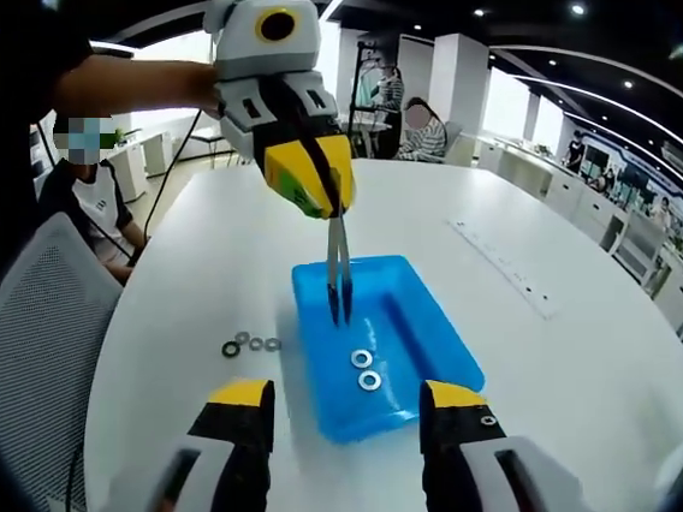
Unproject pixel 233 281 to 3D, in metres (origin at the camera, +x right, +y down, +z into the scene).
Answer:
(-0.136, 0.031, 0.301)

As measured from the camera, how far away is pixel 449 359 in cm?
18.7

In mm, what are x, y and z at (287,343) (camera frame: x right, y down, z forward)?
(-52, 84, 233)

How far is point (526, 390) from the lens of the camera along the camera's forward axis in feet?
0.601

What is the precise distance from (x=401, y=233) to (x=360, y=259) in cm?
18.5

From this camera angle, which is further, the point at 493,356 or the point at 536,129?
the point at 536,129

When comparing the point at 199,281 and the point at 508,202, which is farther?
the point at 508,202

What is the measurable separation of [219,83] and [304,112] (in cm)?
7.1

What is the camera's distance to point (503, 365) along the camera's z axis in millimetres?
211

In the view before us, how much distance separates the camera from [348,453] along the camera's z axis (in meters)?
0.148

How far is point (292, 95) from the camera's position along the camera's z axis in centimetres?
15.0

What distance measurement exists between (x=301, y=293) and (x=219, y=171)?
64.1 centimetres

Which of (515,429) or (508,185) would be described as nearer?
(515,429)

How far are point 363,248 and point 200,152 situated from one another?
456.0cm

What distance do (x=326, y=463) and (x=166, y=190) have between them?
3.514m

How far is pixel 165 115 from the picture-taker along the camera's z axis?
10.119 ft

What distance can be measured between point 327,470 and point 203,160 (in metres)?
4.671

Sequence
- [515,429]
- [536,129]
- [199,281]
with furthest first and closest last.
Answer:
1. [536,129]
2. [199,281]
3. [515,429]

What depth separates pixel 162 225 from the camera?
0.416m

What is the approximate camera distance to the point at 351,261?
0.262 meters

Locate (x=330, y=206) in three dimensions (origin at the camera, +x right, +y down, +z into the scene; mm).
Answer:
(-6, -25, 127)

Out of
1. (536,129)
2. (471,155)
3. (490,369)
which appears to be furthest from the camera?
(536,129)

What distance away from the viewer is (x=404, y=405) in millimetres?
181
